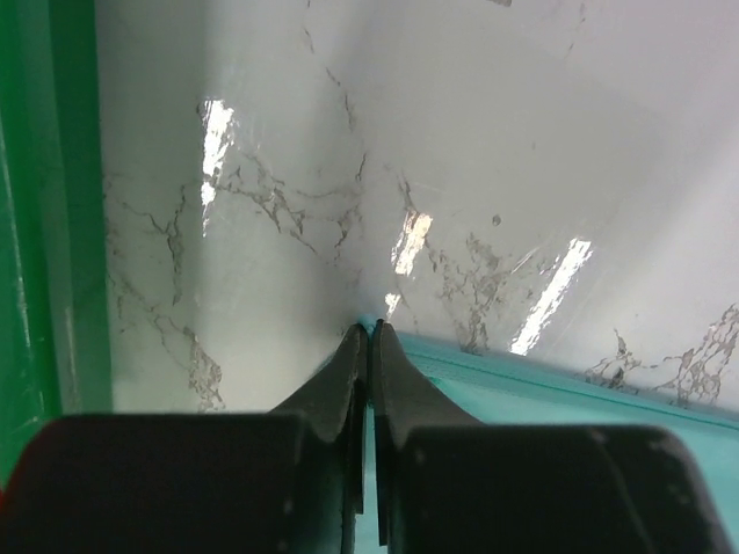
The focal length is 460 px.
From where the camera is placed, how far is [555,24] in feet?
0.395

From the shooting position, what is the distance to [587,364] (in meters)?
0.172

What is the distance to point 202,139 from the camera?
0.122 meters

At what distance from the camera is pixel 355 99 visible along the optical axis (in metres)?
0.123

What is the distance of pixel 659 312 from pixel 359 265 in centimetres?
11.4

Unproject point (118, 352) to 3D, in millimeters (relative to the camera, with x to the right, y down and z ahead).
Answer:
(-81, 25, 146)

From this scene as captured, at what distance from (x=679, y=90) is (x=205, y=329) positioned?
0.162 m

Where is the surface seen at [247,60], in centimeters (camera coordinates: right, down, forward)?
(-3.1, -5.5, 11.6)

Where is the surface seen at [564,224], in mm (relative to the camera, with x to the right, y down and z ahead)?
(63, -17, 146)

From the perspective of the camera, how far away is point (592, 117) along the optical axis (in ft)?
0.433

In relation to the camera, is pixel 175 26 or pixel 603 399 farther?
pixel 603 399

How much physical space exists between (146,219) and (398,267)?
7.6cm

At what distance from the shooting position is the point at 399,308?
0.152 meters

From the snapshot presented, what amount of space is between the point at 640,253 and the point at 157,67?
0.519 ft

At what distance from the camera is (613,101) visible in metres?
0.131

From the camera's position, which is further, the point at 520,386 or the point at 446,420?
the point at 520,386

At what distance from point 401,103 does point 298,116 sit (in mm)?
28

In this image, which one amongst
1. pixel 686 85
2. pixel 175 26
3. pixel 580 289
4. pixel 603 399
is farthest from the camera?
pixel 603 399

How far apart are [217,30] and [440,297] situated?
0.100 m

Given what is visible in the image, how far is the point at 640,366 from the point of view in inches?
6.92

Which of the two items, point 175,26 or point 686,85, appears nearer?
point 175,26

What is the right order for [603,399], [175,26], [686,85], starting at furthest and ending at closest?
[603,399], [686,85], [175,26]

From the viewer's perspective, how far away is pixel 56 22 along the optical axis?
106 millimetres
